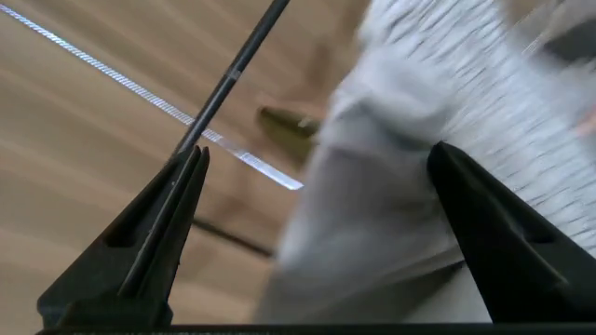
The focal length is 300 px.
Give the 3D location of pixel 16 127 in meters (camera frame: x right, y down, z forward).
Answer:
(-0.518, -0.072, 0.548)

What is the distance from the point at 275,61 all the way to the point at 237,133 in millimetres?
196

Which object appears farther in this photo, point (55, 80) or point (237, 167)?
point (237, 167)

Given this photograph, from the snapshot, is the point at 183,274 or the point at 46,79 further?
the point at 183,274

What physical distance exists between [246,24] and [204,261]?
593 millimetres

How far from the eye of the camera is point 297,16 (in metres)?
0.728

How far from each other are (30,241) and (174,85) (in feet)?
1.420

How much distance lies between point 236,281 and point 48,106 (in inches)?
23.73

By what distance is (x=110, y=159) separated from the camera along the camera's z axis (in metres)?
0.635

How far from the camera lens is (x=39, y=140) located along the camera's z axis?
1.863 ft

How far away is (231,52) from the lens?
0.686m

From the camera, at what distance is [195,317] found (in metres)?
0.828

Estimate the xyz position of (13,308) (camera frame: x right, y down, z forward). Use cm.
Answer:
(-59.8, 29.8, 62.7)

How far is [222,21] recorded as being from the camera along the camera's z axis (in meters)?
0.658

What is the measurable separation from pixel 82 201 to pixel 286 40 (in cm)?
57.8

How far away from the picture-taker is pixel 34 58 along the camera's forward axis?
530 millimetres

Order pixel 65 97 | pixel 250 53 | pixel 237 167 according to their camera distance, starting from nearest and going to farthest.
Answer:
pixel 250 53, pixel 65 97, pixel 237 167

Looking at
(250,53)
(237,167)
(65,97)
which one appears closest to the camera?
(250,53)

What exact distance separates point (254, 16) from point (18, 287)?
2.524 feet

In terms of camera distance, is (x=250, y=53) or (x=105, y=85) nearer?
(x=250, y=53)

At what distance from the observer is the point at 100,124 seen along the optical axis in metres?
0.604

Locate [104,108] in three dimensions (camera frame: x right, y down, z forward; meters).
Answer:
(-0.385, -0.117, 0.597)

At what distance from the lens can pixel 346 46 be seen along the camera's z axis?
2.681 ft
